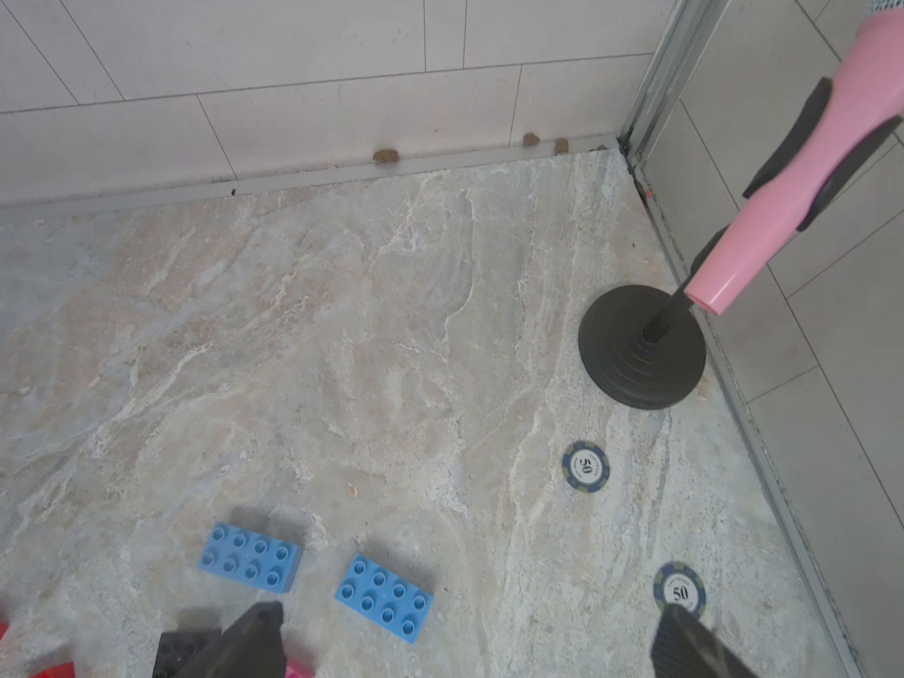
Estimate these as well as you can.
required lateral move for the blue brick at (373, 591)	left
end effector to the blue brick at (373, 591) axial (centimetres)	14.9
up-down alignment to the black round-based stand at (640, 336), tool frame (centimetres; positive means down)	5.9
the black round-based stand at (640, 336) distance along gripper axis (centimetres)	30.3
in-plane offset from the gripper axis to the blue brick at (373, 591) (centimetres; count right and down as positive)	[-6.6, 17.8]
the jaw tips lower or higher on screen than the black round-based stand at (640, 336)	lower
